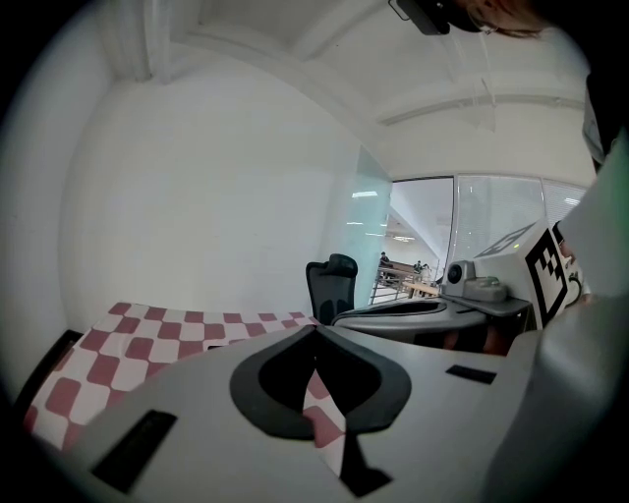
(1) I want the one farther from the camera, the spot at (314, 283) or the spot at (430, 151).
A. the spot at (430, 151)
B. the spot at (314, 283)
Solution: A. the spot at (430, 151)
(2) Estimate the real-world distance between the spot at (437, 216) and the spot at (257, 242).
A. 1.6 m
B. 1.1 m
C. 2.5 m
D. 0.7 m
Solution: C. 2.5 m
(3) From this vantage point, how far off is the spot at (437, 216)?
A. 0.5 m
B. 3.8 m
C. 1.9 m
D. 0.9 m
Solution: C. 1.9 m
(4) Please verify whether the lens is less than 1.9 m from the spot at (219, 270).
A. Yes
B. No
Solution: A. Yes
(5) Tell which is farther away: the spot at (432, 188) or the spot at (331, 122).
A. the spot at (331, 122)
B. the spot at (432, 188)
Solution: B. the spot at (432, 188)
